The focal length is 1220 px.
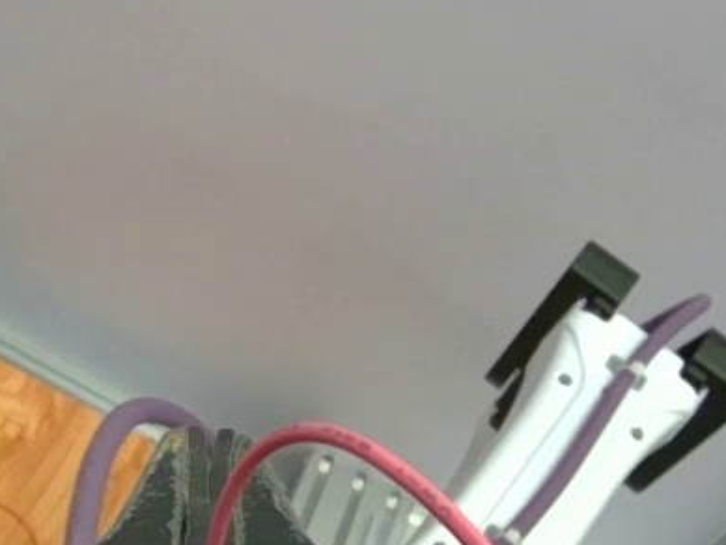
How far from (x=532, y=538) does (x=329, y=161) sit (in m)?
0.390

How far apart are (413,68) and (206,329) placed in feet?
0.900

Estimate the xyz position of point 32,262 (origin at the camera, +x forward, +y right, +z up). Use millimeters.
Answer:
(913, -256, 8)

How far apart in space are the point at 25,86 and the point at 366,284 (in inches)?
10.79

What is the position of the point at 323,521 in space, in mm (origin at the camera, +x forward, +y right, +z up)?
(916, -32, -189)

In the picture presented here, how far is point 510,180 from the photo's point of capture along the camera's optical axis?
775mm

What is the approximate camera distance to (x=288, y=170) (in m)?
0.811

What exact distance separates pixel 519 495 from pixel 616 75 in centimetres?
33.3

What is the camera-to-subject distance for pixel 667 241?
0.772m

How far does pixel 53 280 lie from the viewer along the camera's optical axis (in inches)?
36.13

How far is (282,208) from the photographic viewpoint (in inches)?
32.65

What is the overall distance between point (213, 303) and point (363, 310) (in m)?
0.113

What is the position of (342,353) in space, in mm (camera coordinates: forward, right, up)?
(889, -18, -60)

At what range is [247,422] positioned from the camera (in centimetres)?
95.4

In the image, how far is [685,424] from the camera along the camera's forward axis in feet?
1.722

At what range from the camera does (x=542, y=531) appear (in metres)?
0.463

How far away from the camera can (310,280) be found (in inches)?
33.76
